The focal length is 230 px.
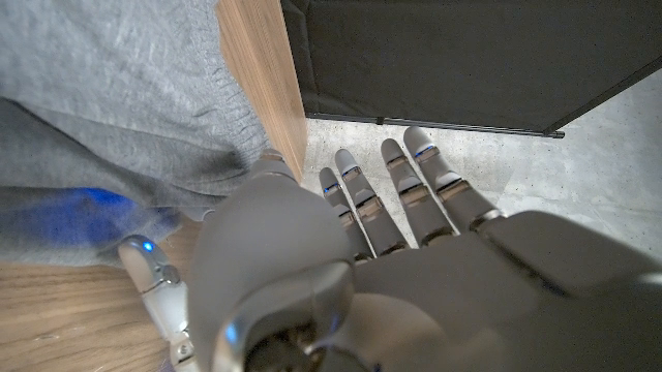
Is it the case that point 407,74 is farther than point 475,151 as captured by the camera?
No

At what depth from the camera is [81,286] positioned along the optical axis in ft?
0.494

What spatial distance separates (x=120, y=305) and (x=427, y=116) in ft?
2.643

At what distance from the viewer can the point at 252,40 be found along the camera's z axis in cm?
37.0

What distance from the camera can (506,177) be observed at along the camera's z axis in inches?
32.88

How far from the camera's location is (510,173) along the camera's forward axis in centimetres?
83.7

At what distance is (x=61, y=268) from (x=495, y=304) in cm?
22.0

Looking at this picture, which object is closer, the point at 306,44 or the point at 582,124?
the point at 306,44

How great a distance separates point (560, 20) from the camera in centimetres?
42.8

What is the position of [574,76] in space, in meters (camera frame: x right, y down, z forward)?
(0.567, -0.258, 0.535)

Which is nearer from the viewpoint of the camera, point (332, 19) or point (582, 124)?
point (332, 19)

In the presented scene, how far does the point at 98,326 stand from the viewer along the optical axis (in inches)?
6.45

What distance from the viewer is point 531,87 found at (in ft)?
1.906

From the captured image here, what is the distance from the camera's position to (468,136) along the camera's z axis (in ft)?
2.848

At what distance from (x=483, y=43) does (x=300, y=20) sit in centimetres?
39.6

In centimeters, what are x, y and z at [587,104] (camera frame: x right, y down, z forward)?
(68.1, -22.6, 61.2)

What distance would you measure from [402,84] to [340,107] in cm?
21.7

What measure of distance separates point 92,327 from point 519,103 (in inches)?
35.58

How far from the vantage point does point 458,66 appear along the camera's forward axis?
0.553 meters

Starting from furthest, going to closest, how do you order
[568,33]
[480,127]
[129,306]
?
[480,127]
[568,33]
[129,306]

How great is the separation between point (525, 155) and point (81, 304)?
1142mm

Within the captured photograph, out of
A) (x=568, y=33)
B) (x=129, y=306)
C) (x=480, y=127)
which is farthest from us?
(x=480, y=127)

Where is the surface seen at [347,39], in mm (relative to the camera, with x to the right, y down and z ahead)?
(35, -332, 525)
